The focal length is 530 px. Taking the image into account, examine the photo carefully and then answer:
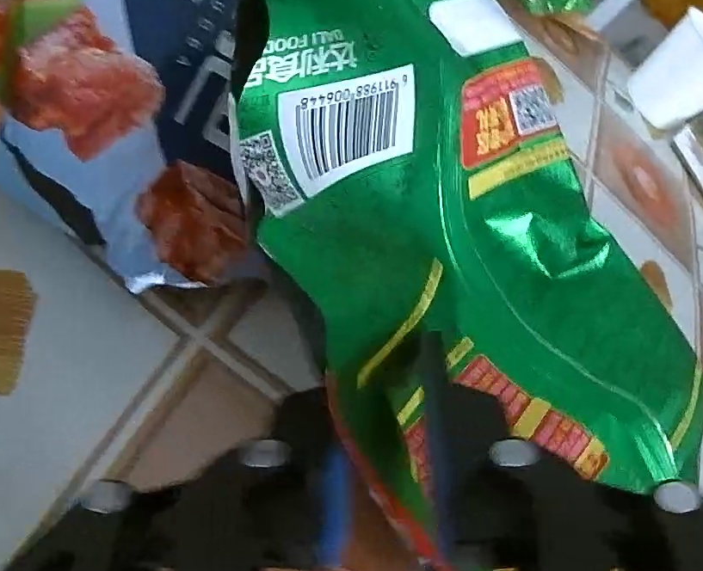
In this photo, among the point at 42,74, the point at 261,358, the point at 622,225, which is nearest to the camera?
the point at 42,74

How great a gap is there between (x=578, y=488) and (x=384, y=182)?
0.071 m

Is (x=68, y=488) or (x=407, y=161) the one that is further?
(x=407, y=161)

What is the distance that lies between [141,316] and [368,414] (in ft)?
0.171

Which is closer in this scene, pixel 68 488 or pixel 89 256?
pixel 68 488

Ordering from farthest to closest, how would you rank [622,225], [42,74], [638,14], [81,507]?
[638,14]
[622,225]
[42,74]
[81,507]

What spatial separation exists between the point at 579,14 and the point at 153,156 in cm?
34.1

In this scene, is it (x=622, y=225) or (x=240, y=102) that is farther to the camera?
(x=622, y=225)

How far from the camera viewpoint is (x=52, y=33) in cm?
8.8

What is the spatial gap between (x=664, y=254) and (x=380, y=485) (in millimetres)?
211

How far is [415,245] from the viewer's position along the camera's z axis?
4.40 inches

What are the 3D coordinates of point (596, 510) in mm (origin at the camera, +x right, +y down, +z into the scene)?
(33, 33, 64)

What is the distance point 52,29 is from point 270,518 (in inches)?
3.94

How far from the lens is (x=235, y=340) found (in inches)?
4.58

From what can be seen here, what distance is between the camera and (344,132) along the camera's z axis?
108mm

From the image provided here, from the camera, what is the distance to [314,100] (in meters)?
0.105

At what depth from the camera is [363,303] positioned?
110 mm

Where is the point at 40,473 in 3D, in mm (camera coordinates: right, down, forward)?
(-59, 37, 84)

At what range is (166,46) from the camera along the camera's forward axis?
0.329 ft

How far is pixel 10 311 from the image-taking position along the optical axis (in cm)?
9.3

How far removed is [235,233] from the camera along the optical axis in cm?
11.6

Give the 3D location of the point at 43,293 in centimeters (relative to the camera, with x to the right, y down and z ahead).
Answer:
(-6.5, 0.3, 9.9)
